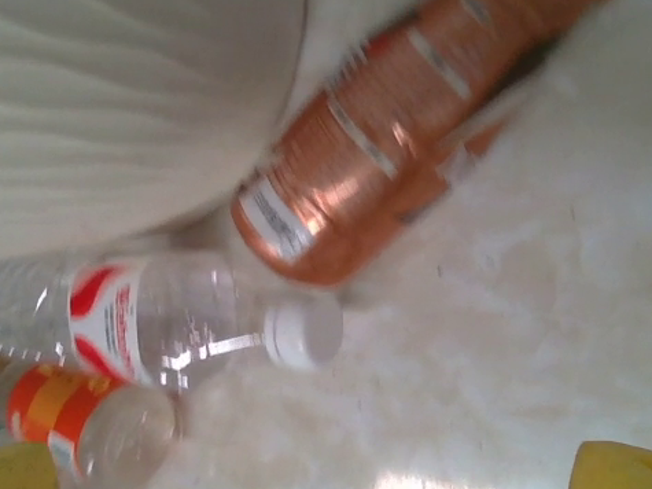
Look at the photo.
The camera sees pixel <364, 313> at a depth of 24 cm.
As for pixel <391, 396> and pixel <36, 434>, the farther away is pixel <36, 434>.
Relative to the camera, pixel <158, 203> sits at a depth of 21 cm.
The camera depth at pixel <47, 176> is 16 cm.
From the lens, pixel <21, 462> is about 8 cm away.
The z-distance from the camera to pixel <172, 72> is 17 cm.
